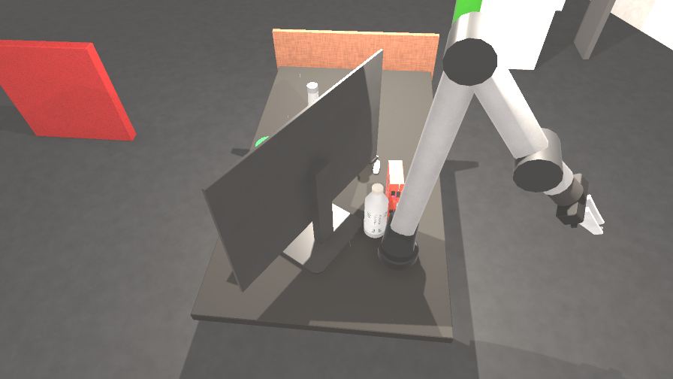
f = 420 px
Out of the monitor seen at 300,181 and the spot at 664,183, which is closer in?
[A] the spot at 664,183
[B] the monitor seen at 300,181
B

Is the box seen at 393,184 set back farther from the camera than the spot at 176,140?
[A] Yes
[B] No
B

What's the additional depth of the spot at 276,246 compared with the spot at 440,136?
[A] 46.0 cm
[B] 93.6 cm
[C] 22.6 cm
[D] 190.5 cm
C

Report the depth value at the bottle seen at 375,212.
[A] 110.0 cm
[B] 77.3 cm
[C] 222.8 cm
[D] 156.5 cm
A

